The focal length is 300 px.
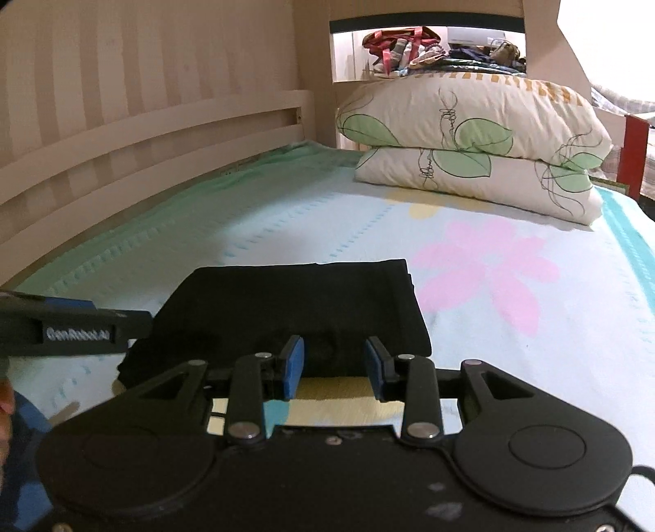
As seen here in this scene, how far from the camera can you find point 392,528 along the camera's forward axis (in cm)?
3.3

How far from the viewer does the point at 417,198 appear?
63.0cm

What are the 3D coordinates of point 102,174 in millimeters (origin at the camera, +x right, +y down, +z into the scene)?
(-534, -227, 522)

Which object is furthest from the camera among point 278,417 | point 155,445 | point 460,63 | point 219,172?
point 460,63

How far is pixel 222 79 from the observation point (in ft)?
2.58

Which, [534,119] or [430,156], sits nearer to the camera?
[534,119]

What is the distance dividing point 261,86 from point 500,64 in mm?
1207

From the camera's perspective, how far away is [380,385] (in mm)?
91

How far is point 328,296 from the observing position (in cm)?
28.7

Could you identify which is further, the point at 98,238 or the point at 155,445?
the point at 98,238

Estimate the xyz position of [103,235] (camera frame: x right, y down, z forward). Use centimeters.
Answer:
(-53.0, -8.7, 54.6)

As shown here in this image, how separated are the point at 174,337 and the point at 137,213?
57.9 cm

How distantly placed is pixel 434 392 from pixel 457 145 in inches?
25.06

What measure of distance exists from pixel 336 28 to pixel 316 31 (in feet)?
0.30

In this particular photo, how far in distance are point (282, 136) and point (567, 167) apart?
0.92 metres

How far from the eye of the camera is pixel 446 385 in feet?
0.28

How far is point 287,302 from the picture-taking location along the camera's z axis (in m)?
0.28

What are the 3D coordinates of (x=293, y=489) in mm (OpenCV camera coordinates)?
(-7, 37, 41)

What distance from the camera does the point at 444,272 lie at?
38.9cm

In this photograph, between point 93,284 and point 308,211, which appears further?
point 308,211

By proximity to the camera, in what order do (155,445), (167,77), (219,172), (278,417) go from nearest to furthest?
1. (155,445)
2. (278,417)
3. (167,77)
4. (219,172)

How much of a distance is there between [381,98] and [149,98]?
60.9 centimetres

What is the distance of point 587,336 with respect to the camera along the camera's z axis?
0.830ft
